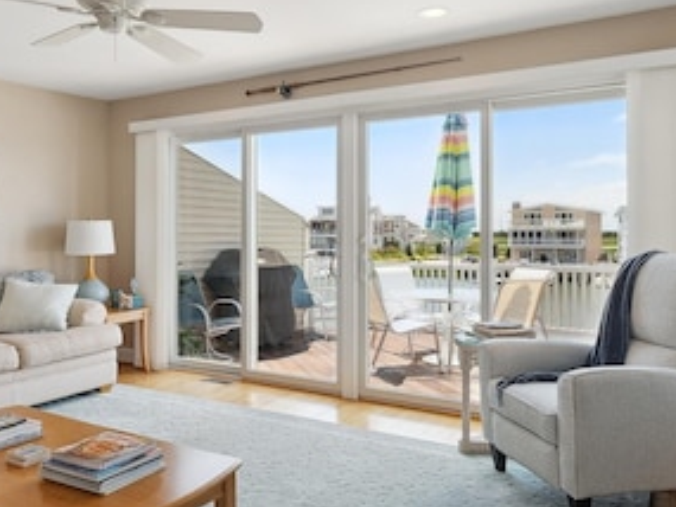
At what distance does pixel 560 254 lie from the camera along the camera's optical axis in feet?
13.8

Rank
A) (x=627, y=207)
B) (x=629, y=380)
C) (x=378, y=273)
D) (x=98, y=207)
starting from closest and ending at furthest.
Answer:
(x=629, y=380) → (x=627, y=207) → (x=378, y=273) → (x=98, y=207)

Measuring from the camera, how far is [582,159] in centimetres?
413

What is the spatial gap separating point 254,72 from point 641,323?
3.12m

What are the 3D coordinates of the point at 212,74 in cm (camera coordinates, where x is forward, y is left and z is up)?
(499, 96, 136)

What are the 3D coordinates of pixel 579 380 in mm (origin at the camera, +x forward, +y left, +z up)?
(2726, -894, -467)

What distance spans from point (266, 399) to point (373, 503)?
1.89 metres

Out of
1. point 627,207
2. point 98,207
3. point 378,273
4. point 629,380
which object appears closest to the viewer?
point 629,380

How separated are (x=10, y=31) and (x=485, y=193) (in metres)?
3.02

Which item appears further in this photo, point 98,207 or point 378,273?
point 98,207

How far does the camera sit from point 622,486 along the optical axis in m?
2.77

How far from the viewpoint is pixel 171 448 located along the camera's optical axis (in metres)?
2.29

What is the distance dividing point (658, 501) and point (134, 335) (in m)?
4.03

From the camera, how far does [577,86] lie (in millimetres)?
4045

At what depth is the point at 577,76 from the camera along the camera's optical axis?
13.0ft

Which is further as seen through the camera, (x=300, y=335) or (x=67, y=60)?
(x=300, y=335)

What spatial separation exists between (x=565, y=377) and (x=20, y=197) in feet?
13.9

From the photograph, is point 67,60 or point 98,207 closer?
point 67,60

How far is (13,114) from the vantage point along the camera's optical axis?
16.6 feet

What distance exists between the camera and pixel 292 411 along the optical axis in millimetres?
4455

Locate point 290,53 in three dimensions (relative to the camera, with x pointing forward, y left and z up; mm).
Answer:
(4457, 332, 1343)

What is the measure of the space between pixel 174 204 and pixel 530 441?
3622 millimetres

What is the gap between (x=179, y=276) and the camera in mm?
5693
